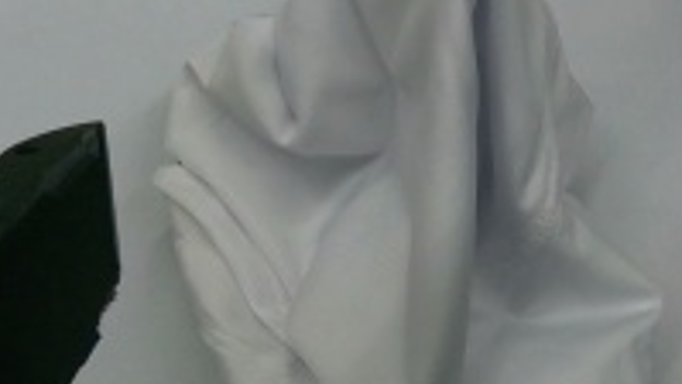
Checking: how far is the cloth at 412,210 from my camera right now? -> Around 16.8 cm.
Please determine how far apart the cloth at 412,210 and the spot at 608,354 are. -> Around 6.4 cm.
Does the spot at 628,351 fall at a range of less than 11 cm from the camera? -> No.
distance camera the spot at 286,330 -> Around 18.6 cm.
At what distance from the camera does the spot at 584,354 appear? -> Around 18.7 cm.
